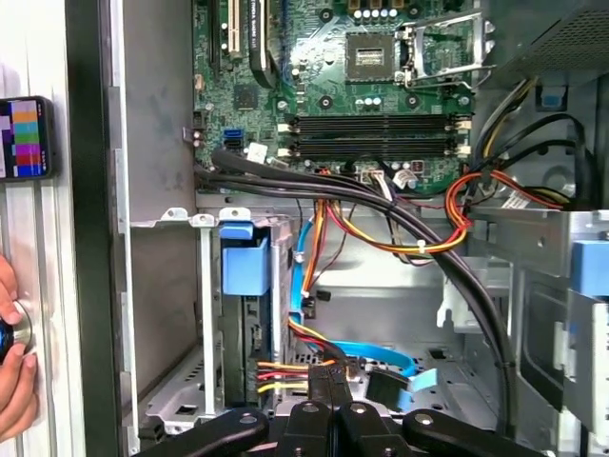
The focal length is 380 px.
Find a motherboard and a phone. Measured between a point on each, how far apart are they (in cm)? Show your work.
Motherboard: at (303, 89), depth ≈ 33.1 cm
Phone: at (26, 116), depth ≈ 36.2 cm
Offset in the image plane ≈ 27.0 cm
Depth offset = 36.2 - 33.1 = 3.1 cm
Distance = sqrt(offset in the image plane^2 + depth offset^2) = sqrt(27.0^2 + 3.1^2) = 27.2 cm
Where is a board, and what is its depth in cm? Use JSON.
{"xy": [318, 37], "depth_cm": 32.8}
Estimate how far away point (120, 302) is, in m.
0.202
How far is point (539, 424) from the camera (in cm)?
21.0
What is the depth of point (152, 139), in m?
0.277
